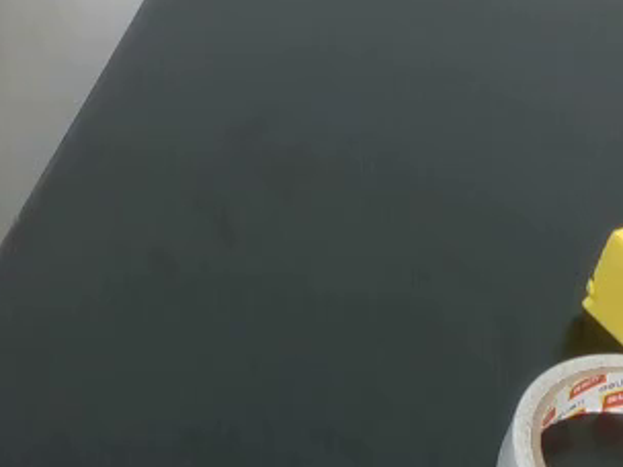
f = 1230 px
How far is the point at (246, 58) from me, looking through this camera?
517 mm
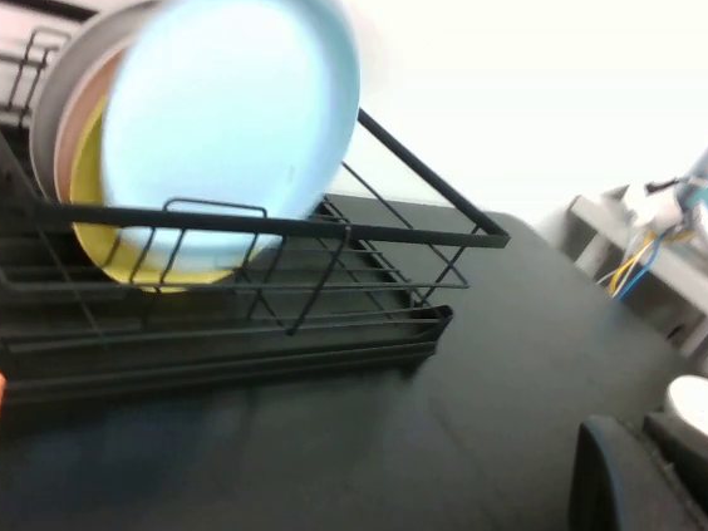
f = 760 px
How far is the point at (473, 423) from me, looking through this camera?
623 mm
